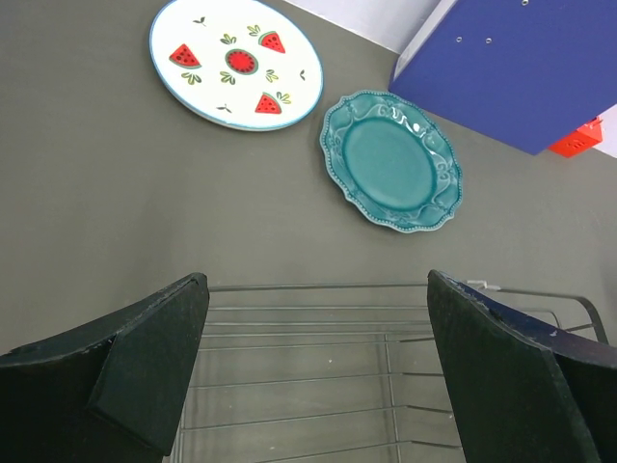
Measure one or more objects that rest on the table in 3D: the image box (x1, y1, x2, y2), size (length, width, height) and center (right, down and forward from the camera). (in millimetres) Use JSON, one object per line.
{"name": "teal scalloped plate", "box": [320, 91, 462, 233], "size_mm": [196, 190, 23], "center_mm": [107, -89, 483]}

